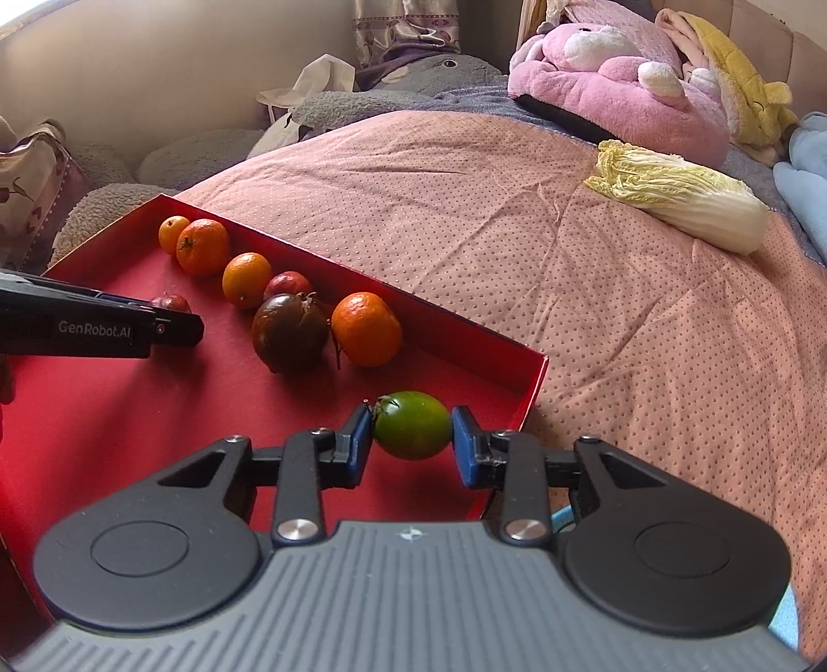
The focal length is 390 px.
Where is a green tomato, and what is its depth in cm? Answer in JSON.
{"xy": [412, 424], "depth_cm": 12.9}
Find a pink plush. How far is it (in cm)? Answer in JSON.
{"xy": [620, 72], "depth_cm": 39.0}
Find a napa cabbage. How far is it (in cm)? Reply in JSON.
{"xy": [682, 199], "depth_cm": 30.1}
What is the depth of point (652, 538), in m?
0.047
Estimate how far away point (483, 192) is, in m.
0.337
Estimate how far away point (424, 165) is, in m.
0.364
